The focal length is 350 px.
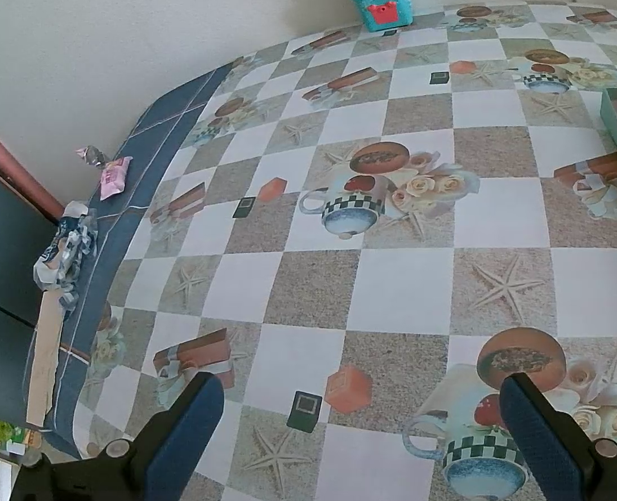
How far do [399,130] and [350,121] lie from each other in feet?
0.197

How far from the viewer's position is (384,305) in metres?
0.219

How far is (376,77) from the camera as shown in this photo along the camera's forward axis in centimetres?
36.7

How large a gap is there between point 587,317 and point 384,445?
0.144m

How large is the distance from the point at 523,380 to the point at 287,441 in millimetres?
161

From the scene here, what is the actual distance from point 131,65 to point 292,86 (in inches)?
19.97

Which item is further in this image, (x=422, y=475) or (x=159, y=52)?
(x=159, y=52)

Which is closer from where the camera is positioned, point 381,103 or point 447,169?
point 447,169

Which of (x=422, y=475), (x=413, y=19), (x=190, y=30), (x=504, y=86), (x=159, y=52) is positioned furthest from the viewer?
(x=159, y=52)

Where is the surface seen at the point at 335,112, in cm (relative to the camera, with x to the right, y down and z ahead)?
(2.6, -15.3, 35.9)

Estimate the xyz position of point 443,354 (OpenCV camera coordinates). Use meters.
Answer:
(0.078, 0.060, 0.184)

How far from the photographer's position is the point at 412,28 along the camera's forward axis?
16.26 inches

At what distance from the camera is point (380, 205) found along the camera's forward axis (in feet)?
0.858

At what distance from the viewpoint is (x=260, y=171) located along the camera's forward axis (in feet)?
1.171

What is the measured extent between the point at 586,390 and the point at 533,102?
10.09 inches

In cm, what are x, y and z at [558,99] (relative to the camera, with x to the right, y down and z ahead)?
(22.7, -15.1, 24.1)

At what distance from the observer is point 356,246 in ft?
0.828

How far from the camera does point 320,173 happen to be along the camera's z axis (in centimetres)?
31.4

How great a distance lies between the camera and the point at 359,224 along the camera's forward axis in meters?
0.262

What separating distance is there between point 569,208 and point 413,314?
0.137 metres

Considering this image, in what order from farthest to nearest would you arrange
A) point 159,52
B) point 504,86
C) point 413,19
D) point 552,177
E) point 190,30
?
point 159,52 > point 190,30 > point 413,19 > point 504,86 > point 552,177

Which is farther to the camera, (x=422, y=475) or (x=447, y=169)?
(x=447, y=169)

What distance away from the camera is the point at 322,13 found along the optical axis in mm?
501
